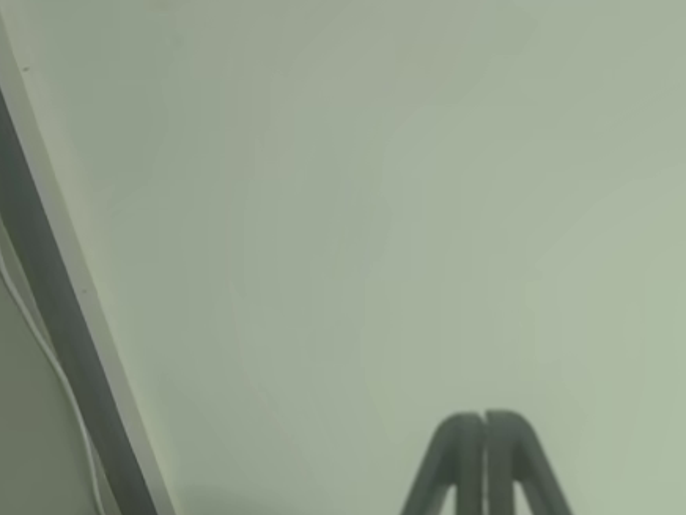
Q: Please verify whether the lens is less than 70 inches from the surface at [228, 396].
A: yes
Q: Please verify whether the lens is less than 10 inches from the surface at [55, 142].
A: no
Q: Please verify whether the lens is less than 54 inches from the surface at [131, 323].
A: yes
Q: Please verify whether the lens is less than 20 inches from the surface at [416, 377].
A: no
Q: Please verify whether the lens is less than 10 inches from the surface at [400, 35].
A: no
